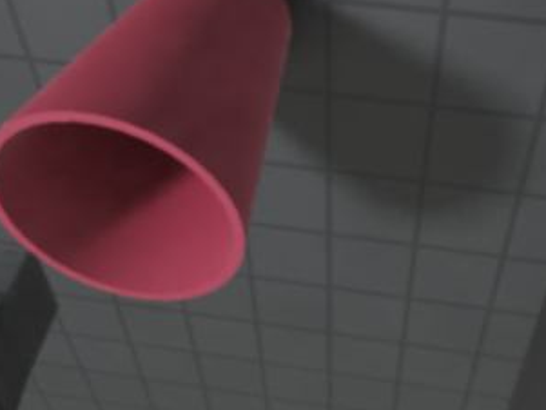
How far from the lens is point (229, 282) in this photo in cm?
41.2

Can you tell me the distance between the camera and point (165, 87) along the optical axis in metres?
0.196

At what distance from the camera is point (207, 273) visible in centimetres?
22.6

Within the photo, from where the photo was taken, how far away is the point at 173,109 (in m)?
0.191

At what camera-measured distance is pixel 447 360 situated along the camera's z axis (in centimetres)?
41.9

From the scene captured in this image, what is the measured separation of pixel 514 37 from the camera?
25.6cm

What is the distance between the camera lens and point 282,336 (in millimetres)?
440
